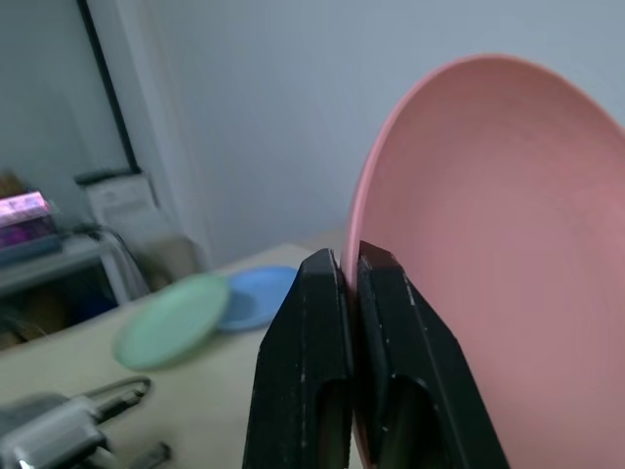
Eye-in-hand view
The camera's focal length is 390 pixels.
- Distance of pixel (502, 284) relative to pixel (460, 370)?
a. 15.6 cm
b. 9.3 cm
c. 26.0 cm
d. 5.6 cm
- b
- 3 cm: is pixel (460, 370) farther than that from the camera?
a. Yes
b. No
- a
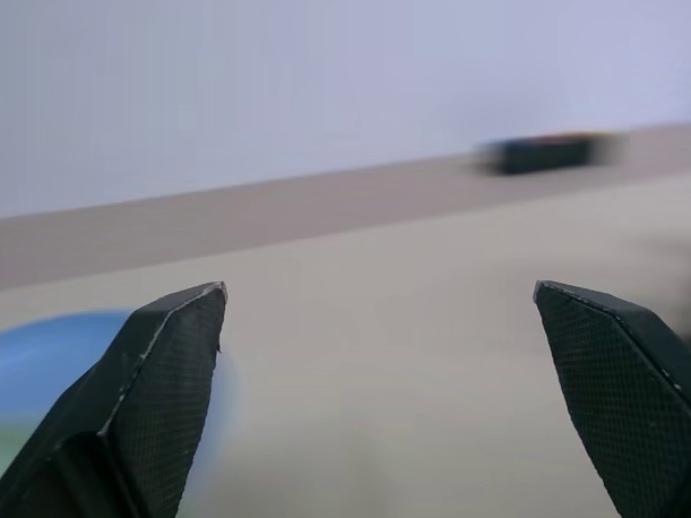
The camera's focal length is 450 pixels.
- Distance of pixel (172, 428) relative to pixel (198, 407)?
a. 11.0 cm
b. 5.2 cm
c. 1.1 cm
d. 2.4 cm
- c
- 4 cm: is pixel (205, 369) farther than that from the camera?
a. No
b. Yes
- b
